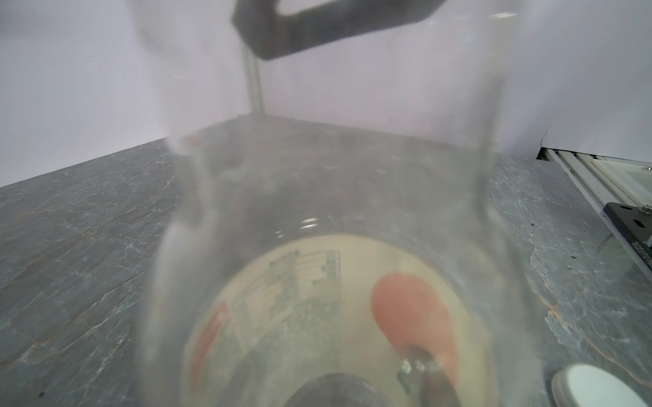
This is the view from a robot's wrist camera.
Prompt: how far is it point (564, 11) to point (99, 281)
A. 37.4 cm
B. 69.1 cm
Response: B.

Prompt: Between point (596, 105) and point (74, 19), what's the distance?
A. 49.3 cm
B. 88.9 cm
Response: B.

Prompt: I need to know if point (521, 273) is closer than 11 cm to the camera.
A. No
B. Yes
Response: A.

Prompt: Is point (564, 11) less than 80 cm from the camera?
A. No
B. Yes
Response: B.

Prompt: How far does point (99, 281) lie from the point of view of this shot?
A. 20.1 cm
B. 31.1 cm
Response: A.

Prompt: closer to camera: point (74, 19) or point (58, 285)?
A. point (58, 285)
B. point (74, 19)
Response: A.

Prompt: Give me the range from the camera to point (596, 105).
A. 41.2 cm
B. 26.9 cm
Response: A.

